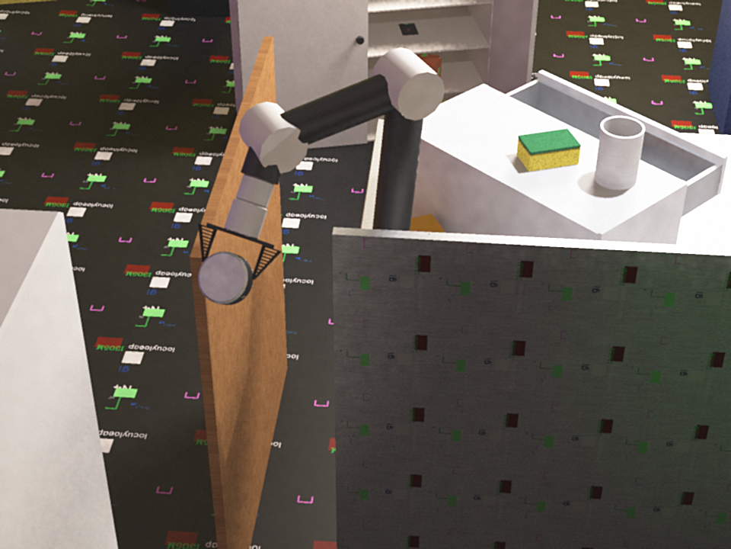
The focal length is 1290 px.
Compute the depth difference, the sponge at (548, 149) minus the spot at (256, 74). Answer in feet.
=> -1.2ft
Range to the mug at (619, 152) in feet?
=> 7.2ft
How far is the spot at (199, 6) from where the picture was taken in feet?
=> 16.4ft
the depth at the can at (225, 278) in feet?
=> 6.8ft
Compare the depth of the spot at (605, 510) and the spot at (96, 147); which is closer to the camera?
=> the spot at (605, 510)
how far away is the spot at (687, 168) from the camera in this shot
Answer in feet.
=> 8.0ft
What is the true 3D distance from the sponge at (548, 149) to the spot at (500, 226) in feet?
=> 0.5ft
